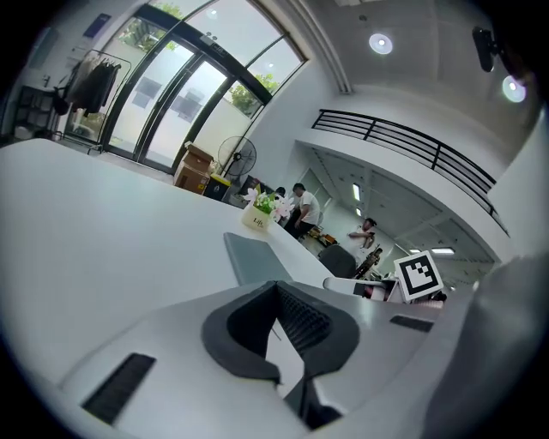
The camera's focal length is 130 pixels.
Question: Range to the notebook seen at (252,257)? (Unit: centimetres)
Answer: 30.2 centimetres.

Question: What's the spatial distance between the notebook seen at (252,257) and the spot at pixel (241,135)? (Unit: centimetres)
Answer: 312.8 centimetres.

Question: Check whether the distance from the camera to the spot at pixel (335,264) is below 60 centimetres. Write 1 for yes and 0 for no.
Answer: 0

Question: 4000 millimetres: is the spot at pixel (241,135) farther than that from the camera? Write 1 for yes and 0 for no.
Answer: 0

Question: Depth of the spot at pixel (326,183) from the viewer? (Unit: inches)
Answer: 200.9 inches.

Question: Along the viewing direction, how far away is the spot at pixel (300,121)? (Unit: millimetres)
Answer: 2869 millimetres.

